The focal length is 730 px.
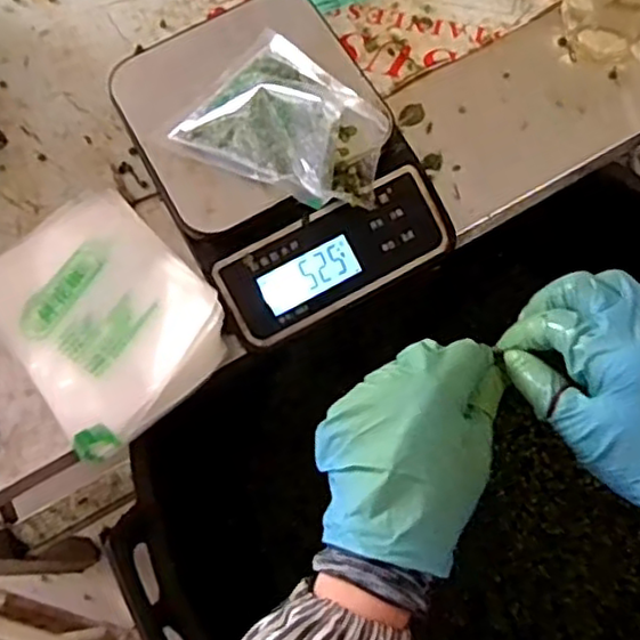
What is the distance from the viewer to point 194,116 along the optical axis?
0.445 m

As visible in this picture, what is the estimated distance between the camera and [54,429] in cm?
45.7

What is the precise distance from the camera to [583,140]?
498 millimetres

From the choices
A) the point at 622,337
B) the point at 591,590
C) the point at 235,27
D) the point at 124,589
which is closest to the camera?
the point at 622,337

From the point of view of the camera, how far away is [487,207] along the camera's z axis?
483 mm

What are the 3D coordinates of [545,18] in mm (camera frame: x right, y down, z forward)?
(168, -224, 531)

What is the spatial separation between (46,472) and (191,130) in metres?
0.226

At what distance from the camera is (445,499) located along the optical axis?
1.135ft

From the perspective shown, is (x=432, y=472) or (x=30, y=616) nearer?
(x=432, y=472)

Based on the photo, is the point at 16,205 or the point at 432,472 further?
the point at 16,205

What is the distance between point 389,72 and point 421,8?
6.1 centimetres

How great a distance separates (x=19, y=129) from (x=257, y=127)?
210 millimetres

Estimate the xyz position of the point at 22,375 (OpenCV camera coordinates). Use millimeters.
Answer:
(-186, 35, 464)

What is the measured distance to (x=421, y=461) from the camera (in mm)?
338

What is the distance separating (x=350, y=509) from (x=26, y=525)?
42.9cm

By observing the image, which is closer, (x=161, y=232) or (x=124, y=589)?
(x=124, y=589)

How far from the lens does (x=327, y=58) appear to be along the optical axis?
0.465 m

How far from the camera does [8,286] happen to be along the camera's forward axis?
0.463 m

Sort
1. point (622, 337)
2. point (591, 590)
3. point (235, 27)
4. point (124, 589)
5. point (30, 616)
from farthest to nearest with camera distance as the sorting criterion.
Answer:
point (30, 616) > point (591, 590) > point (235, 27) > point (124, 589) > point (622, 337)

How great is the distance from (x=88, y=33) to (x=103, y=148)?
0.103 meters

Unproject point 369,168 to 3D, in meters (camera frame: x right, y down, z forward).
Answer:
(0.029, -0.088, 0.421)

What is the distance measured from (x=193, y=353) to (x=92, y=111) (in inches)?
8.31

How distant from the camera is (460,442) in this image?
1.156 feet
